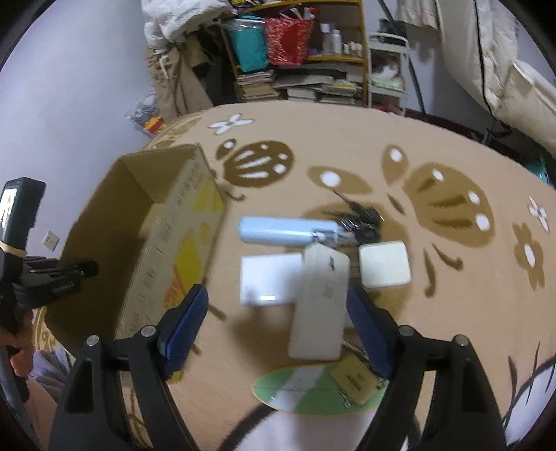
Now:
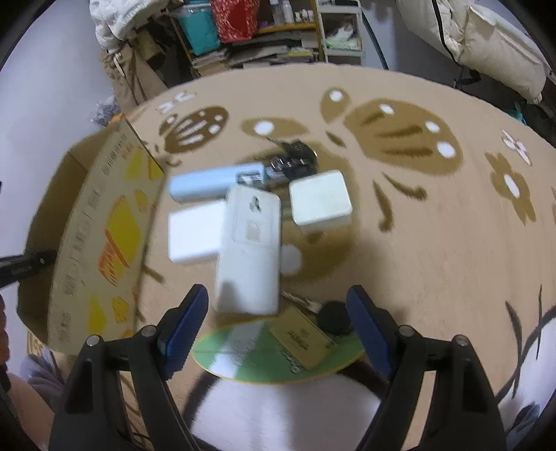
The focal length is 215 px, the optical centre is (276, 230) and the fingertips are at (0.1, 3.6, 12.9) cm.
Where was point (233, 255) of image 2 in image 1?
[309, 308]
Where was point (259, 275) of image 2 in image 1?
[329, 328]
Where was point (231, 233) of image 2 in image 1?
[309, 289]
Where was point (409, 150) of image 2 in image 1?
[453, 221]
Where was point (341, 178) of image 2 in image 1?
[404, 249]
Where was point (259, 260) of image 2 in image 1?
[330, 315]
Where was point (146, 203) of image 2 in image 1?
[208, 236]
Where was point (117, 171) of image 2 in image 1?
[188, 203]
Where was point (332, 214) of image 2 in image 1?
[394, 282]
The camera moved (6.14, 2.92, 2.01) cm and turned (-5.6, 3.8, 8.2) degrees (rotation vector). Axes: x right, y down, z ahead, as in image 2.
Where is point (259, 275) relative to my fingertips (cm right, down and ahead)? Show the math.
Match in image 1: (329, 328)
Lens distortion: too large to triangulate
Depth ≈ 16.6 cm
Right of the camera = (x - centre x) · depth / focal length = (259 - 276) · 16.6 / 215 = -1.3 cm
Down from the camera = (y - centre y) · depth / focal length = (275 - 230) · 16.6 / 215 = 3.5 cm
Offset = (right, down, depth) - fingertips = (-1.3, 3.5, 16.6) - (0.1, 3.6, 12.9) = (-1.4, -0.1, 3.7) cm
Would the fingertips close on that exact spot? no
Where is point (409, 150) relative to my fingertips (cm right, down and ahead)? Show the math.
Match in image 1: (453, 221)
Lens distortion: too large to triangulate
Depth ≈ 20.8 cm
Right of the camera ≈ 15.9 cm
Down from the camera ≈ -9.6 cm
Offset = (right, down, depth) - fingertips = (15.9, -9.6, 20.8) - (0.1, 3.6, 12.9) = (15.8, -13.2, 7.9) cm
Would the fingertips close on that exact spot? no
